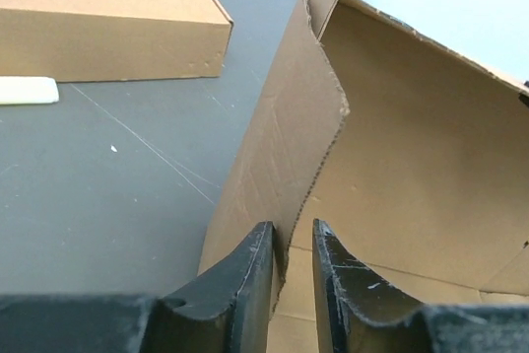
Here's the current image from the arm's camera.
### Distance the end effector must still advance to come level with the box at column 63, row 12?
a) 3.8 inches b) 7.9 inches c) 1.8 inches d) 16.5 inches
b) 7.9 inches

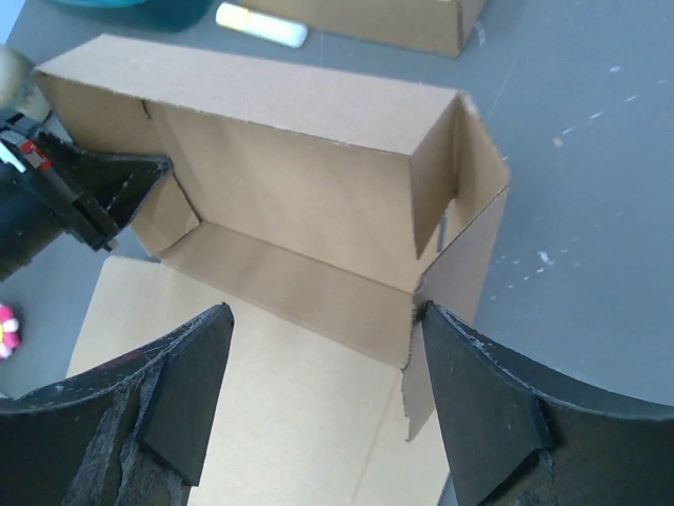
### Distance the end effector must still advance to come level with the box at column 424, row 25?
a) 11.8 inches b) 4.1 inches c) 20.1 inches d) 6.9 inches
a) 11.8 inches

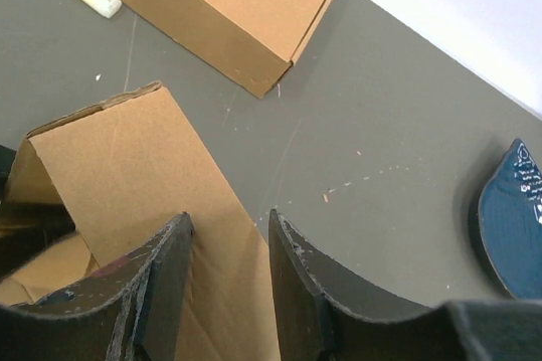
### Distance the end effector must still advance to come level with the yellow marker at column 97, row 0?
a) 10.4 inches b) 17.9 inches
a) 10.4 inches

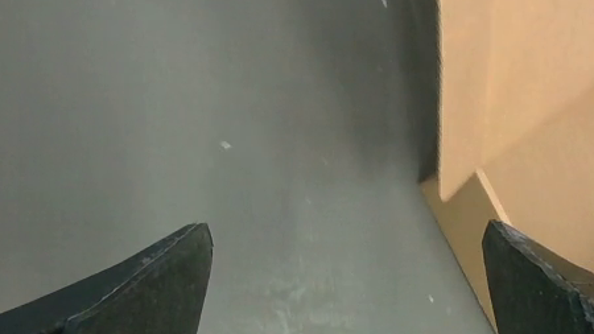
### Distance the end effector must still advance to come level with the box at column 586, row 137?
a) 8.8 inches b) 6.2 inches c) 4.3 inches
a) 8.8 inches

